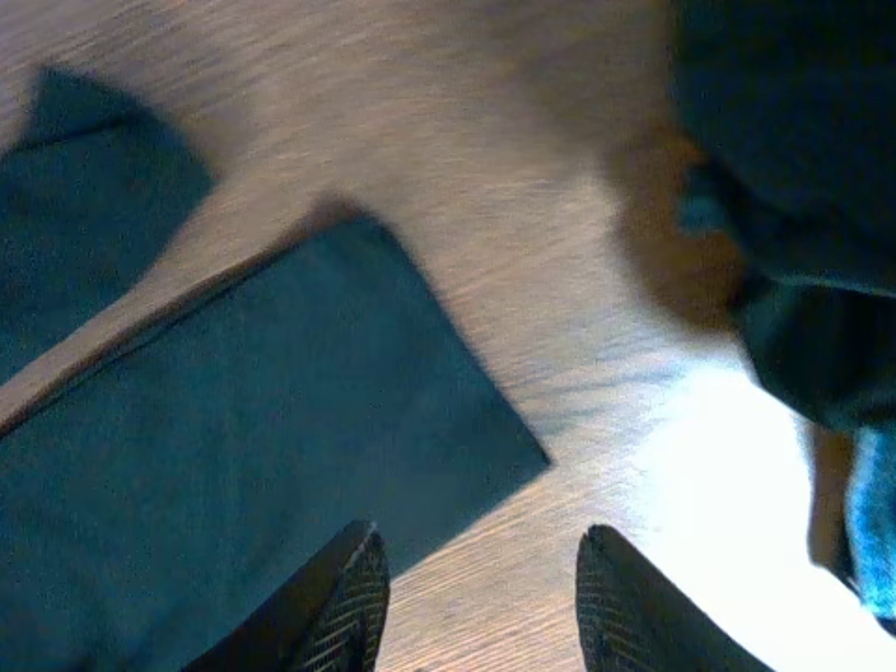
Need depth of the cloth at (295, 413) from the camera. Report lengths in centimeters. Return JSON. Answer: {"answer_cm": 23.8}
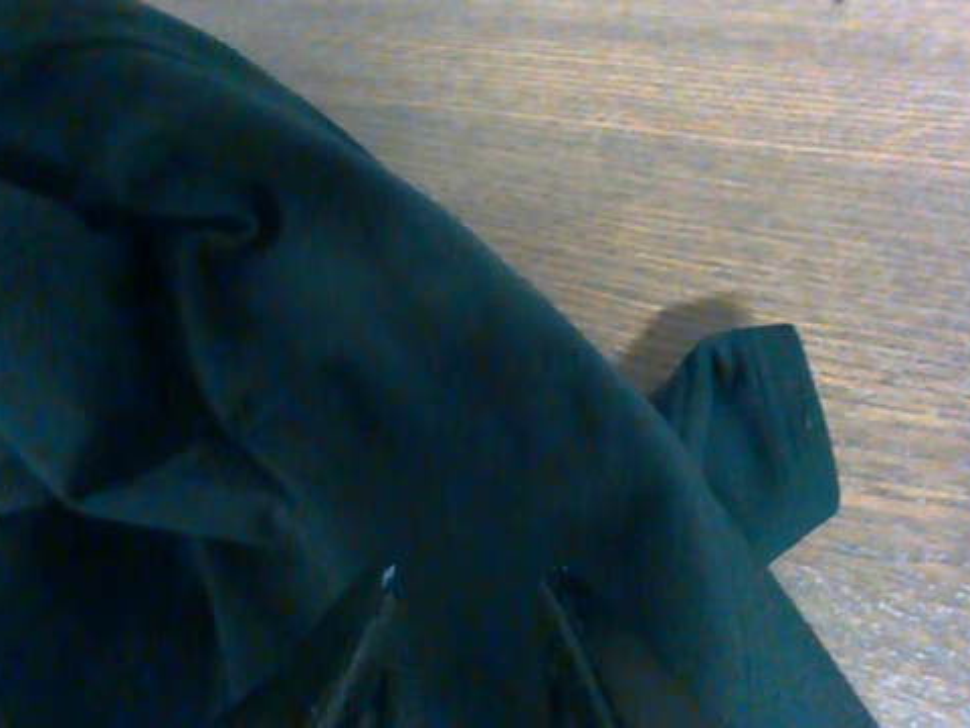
Need depth of the cloth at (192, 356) from the camera. Report lengths in centimeters. Return JSON. Answer: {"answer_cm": 16.1}
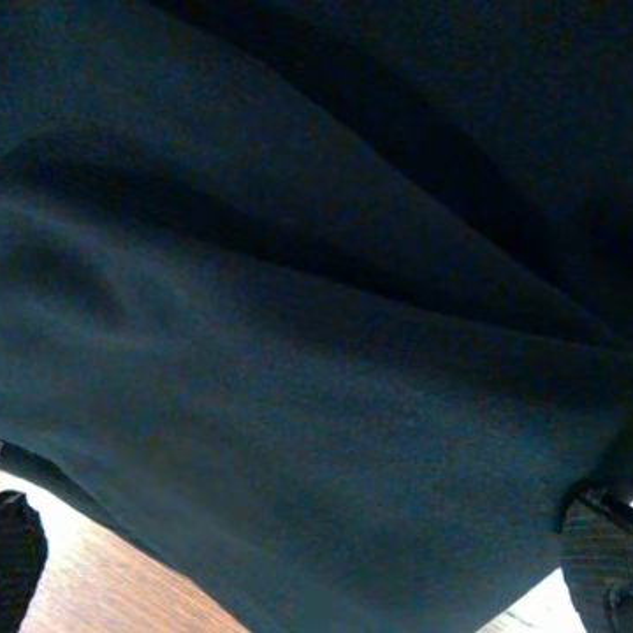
Need depth of the cloth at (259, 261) from the camera. Report lengths in centimeters. Return JSON. Answer: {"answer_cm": 10.7}
